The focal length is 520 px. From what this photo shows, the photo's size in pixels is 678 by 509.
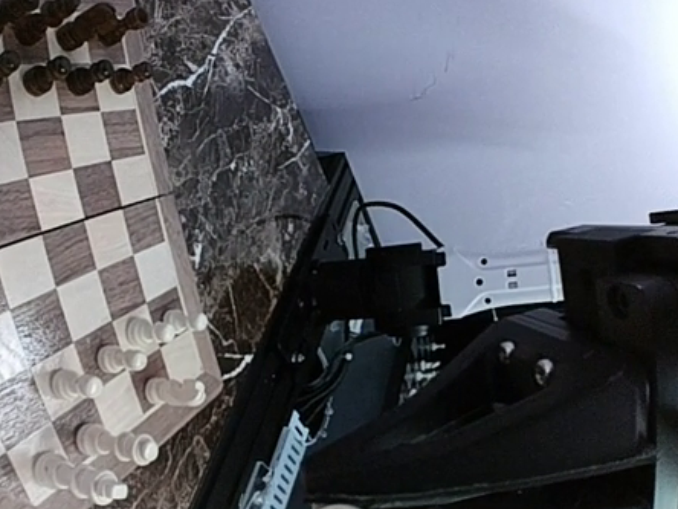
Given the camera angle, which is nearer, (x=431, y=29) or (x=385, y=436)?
(x=385, y=436)

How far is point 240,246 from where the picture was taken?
445 mm

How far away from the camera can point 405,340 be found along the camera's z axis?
0.82 meters

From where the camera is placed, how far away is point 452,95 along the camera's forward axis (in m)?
0.60

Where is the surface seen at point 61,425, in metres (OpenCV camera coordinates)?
(-0.139, 0.086, 0.228)

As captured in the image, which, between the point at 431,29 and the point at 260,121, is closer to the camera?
the point at 260,121

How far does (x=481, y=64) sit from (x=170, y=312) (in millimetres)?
449

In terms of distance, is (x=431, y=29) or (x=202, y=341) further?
(x=431, y=29)

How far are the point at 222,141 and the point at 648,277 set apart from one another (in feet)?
1.27

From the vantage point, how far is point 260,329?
462 millimetres

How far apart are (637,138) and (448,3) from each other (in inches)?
11.25

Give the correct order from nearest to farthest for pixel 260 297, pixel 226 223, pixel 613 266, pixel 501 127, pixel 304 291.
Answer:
pixel 613 266 < pixel 226 223 < pixel 260 297 < pixel 304 291 < pixel 501 127

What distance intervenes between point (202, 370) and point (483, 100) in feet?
1.48

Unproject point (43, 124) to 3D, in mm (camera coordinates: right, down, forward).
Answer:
(-152, -68, 236)

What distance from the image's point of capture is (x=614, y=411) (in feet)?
0.32

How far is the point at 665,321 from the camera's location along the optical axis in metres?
0.10

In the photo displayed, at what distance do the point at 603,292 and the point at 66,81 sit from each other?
0.27m

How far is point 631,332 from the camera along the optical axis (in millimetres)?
102

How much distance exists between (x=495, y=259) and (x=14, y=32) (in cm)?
39.8

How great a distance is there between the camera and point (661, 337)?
0.10m

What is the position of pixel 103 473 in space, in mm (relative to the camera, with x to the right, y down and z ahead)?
(-102, 95, 199)

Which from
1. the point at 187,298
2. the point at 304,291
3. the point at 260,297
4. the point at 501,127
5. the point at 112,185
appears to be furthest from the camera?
the point at 501,127

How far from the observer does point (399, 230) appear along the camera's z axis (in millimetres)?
744
